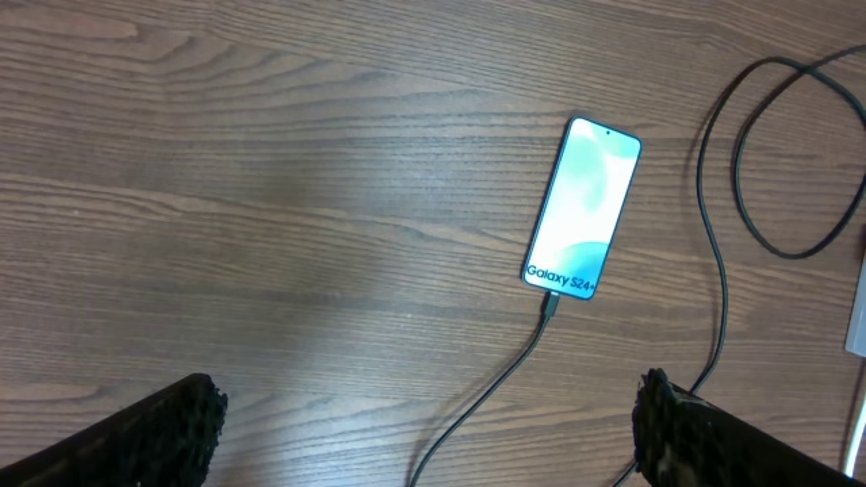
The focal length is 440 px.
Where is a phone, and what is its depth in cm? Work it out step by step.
Pixel: (600, 150)
Edge pixels: (557, 291), (607, 127)
Apparent size = sqrt((607 - 557)**2 + (291 - 127)**2) = 171 px
Actual size ~ 15.6 cm
Depth = focal length * actual size / apparent size = 440 * 15.6 / 171 = 40.1 cm
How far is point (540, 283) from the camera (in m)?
0.405
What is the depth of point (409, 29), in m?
0.363
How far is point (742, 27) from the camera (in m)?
0.419
